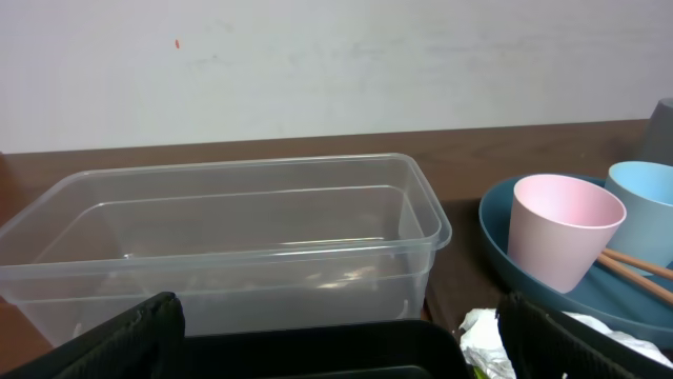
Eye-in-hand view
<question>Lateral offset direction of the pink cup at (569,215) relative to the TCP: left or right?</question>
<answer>That's right.</answer>
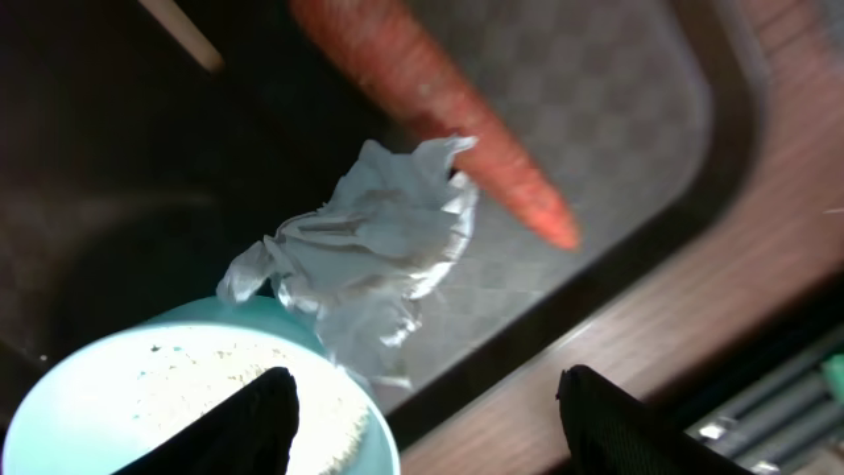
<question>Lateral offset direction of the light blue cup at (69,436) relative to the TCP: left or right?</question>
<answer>That's left.</answer>
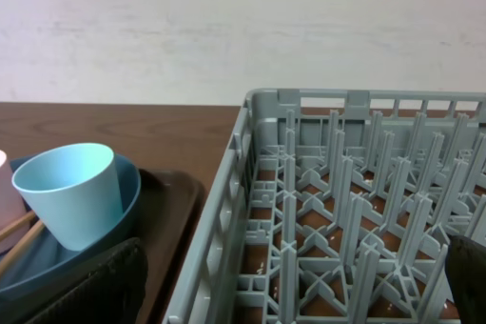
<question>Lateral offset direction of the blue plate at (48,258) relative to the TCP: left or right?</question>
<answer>That's left.</answer>
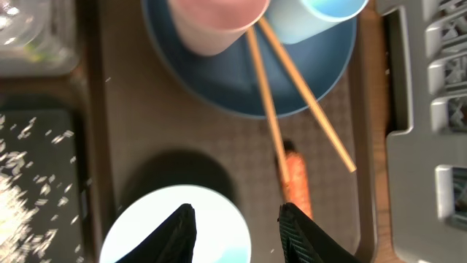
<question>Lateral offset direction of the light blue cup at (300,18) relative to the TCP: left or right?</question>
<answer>That's right.</answer>
